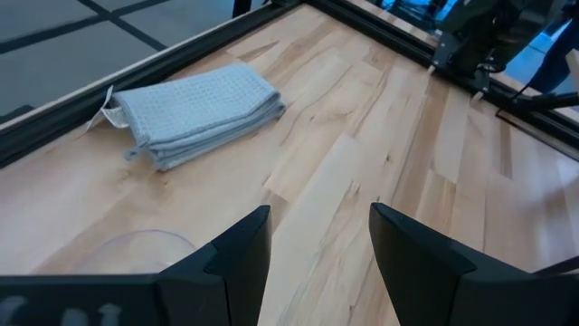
Compute the lateral displacement of the folded grey-blue cloth at pixel column 193, row 110 from the center of the fingertips. Answer: 12.4 centimeters left
Ignoring left-right and up-down, how far ahead of the fingers along the approach axis is the folded grey-blue cloth at pixel column 193, row 110? Answer: ~23.7 centimeters
